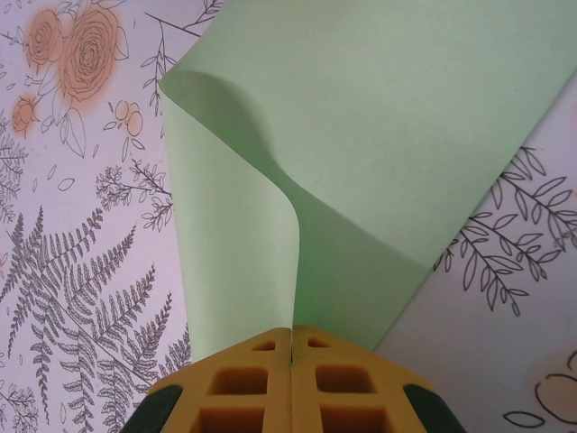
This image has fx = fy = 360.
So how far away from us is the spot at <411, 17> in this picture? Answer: 86 millimeters or so.
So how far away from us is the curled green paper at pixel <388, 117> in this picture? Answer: 87 millimeters or so.
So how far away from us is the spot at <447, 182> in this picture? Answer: 81 millimeters or so.
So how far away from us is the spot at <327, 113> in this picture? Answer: 95 millimeters or so.
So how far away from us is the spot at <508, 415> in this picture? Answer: 75 millimeters or so.
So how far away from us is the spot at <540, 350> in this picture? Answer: 72 millimeters or so.
